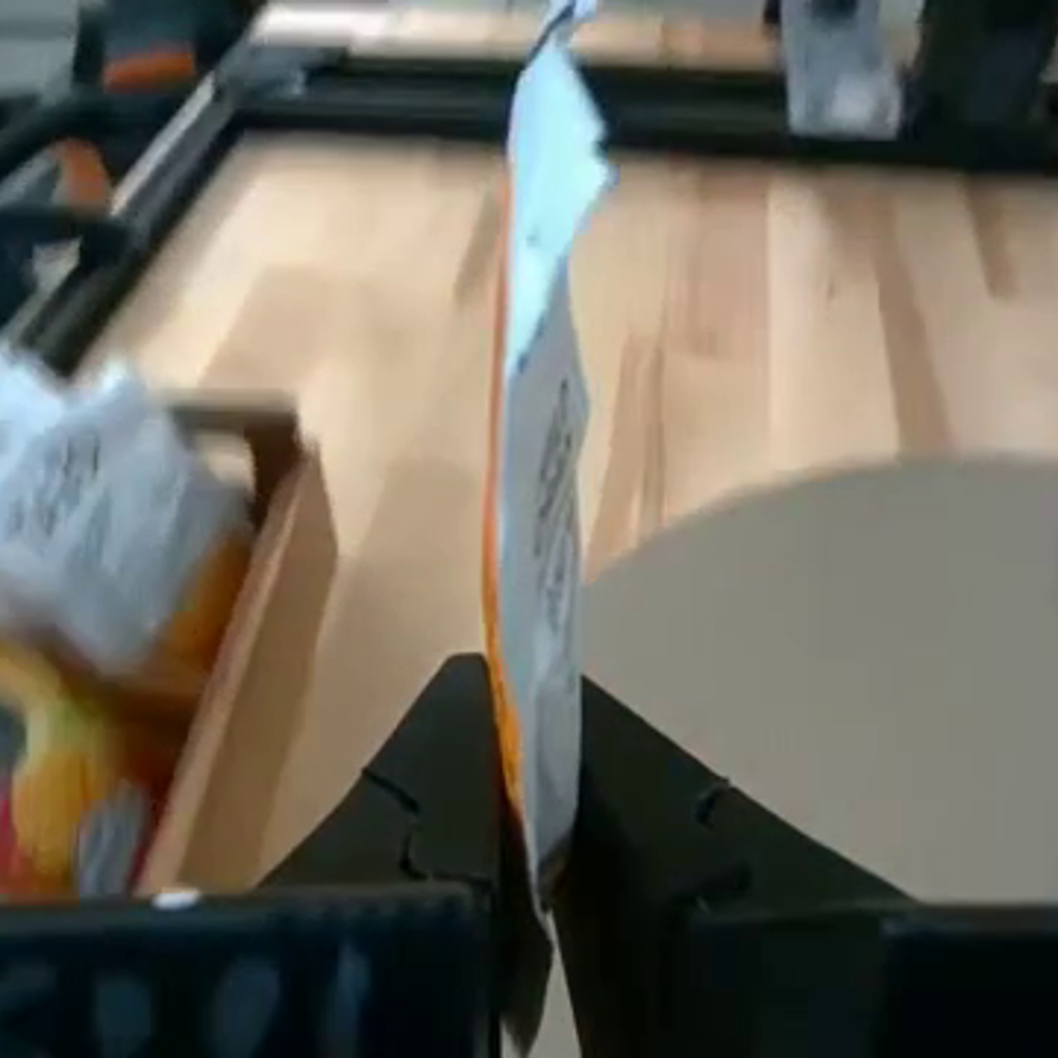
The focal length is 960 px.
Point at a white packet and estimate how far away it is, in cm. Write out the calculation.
Position in the image: (83, 533)
Endpoints: (3, 460), (165, 622)
Size in the image = sqrt((165 - 3)^2 + (622 - 460)^2) = 229 px
Real size: about 5.8 cm
Distance = focal length * real size / size in the image = 960 * 5.8 / 229 = 24.3 cm
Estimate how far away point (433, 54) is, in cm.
51.7
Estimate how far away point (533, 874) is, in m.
0.075
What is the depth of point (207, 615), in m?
0.266
